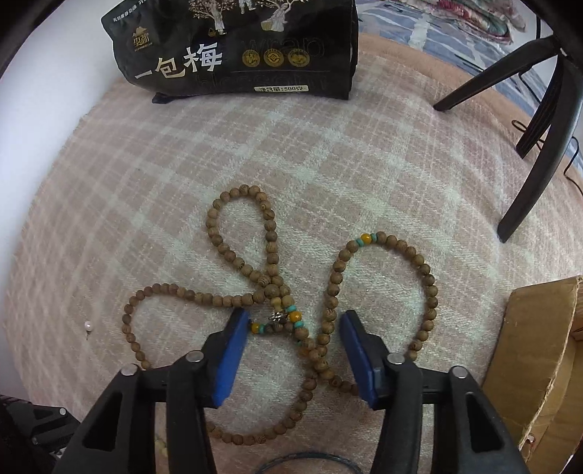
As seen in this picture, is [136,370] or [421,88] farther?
[421,88]

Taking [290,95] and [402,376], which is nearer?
[402,376]

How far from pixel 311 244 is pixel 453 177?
115mm

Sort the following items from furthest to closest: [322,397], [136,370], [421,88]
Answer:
[421,88] → [322,397] → [136,370]

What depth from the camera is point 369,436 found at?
8.2 centimetres

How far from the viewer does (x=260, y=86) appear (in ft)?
0.548

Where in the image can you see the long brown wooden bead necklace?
[268,241]

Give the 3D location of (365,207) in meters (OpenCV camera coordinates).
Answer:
(0.042, -0.017, 0.127)

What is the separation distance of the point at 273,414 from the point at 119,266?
14.1 centimetres

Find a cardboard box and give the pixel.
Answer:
(543, 368)

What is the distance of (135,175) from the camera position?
0.156 m

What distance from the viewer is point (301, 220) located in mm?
127

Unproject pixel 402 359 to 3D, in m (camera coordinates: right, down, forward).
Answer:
(0.041, 0.045, 0.069)

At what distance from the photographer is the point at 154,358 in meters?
0.107

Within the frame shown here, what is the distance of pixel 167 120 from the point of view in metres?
0.177

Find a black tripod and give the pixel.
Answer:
(543,118)

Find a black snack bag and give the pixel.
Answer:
[245,47]

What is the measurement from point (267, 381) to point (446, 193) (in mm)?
157

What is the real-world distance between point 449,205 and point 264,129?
13.9 cm

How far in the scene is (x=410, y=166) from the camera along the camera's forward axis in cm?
13.4

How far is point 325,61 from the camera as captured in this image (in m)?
0.131
